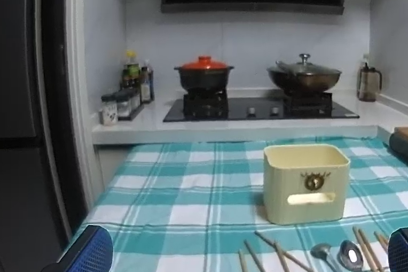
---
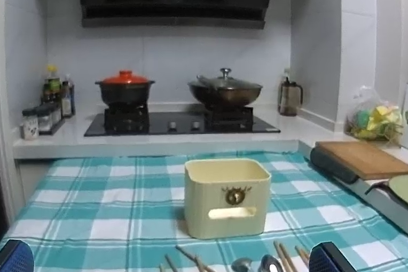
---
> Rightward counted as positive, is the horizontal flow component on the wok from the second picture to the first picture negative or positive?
positive
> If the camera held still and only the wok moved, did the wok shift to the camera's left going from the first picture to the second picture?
yes
